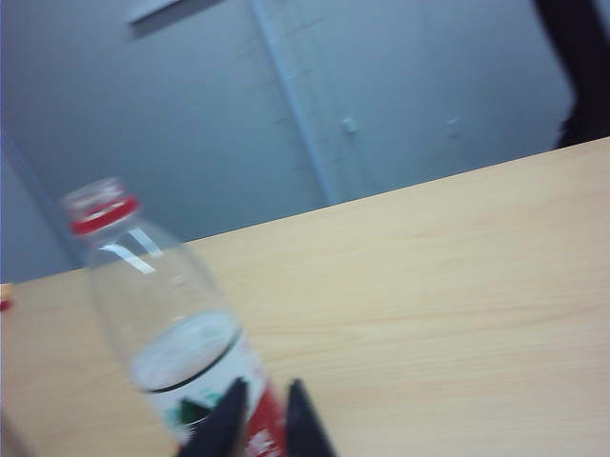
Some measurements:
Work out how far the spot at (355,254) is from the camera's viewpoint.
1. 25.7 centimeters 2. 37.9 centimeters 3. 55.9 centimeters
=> 3
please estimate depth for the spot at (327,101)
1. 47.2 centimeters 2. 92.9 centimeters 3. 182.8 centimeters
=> 3
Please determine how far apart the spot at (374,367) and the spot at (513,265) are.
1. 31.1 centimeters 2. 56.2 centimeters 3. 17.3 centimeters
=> 3
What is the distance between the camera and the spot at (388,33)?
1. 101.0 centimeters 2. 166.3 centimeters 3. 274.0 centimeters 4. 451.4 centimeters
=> 2
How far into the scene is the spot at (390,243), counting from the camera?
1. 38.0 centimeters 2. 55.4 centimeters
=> 2
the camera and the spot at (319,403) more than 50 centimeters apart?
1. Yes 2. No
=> 2
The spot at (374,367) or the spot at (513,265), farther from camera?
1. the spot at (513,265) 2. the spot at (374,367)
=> 1
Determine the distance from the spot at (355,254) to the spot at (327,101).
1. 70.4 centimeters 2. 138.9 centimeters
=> 2
